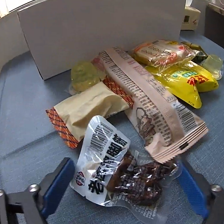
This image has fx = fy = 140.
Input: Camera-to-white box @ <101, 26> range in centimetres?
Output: Approximately 17.6 centimeters.
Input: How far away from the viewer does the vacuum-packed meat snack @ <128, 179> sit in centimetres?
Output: Maybe 9.6 centimeters.
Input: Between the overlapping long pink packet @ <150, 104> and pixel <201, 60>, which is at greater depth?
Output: That's pixel <201, 60>.
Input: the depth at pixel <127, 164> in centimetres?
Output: Looks like 10.1 centimeters.
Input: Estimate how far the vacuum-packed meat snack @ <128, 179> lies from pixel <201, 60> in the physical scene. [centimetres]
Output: About 21.3 centimeters, straight-line.
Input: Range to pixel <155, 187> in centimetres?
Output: 9.0 centimeters from the camera.
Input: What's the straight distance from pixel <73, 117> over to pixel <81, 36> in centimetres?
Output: Close to 12.3 centimeters.
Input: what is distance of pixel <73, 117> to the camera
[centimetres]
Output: It's roughly 13.0 centimeters from the lens.
